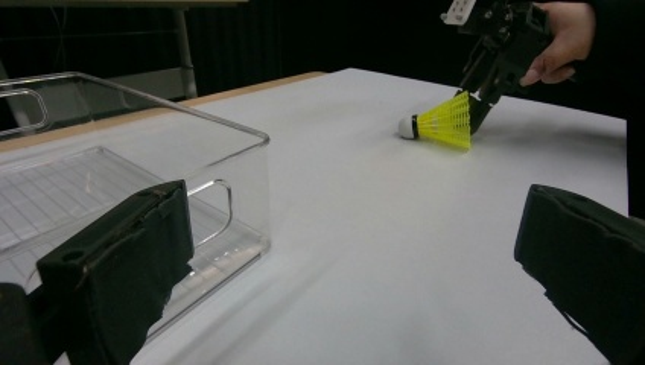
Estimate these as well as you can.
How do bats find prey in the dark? Many bats use echolocation, listening for echoes of their own calls.
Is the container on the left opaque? No, it's clear.
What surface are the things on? A white-topped table.
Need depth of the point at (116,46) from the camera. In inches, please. Around 59.7 inches
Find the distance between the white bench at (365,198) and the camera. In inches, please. Around 11.0 inches
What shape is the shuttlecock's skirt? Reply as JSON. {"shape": "cone"}
